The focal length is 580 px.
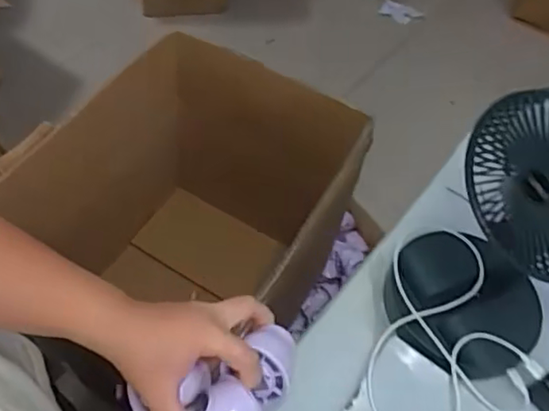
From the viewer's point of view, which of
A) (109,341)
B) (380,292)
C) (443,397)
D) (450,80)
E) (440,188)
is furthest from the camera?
(450,80)

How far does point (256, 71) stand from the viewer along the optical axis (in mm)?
880

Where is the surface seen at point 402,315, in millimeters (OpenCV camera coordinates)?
(137, 117, 671)

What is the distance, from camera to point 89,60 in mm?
1899

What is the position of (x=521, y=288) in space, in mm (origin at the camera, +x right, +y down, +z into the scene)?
(271, 88, 688)

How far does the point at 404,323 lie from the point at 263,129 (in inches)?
17.58

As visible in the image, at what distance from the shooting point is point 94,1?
1919 millimetres

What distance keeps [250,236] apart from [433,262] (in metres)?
0.64

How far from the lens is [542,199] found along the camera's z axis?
51.3cm

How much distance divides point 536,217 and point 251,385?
0.28 meters

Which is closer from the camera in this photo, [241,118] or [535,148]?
[535,148]

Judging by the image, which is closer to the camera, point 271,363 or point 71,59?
point 271,363

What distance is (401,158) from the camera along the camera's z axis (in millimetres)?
1889

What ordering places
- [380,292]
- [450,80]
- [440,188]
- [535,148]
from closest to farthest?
1. [535,148]
2. [380,292]
3. [440,188]
4. [450,80]

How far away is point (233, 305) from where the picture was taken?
49.6 centimetres

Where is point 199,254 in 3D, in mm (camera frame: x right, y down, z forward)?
(-172, 107, 1322)

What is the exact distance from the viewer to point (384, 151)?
1.91m

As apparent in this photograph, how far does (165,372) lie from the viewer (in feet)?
1.46

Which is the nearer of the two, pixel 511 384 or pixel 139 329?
pixel 139 329

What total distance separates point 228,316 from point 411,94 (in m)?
1.56

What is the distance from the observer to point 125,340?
0.44 meters

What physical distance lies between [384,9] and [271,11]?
17.62 inches

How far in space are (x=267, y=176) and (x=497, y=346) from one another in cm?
52.2
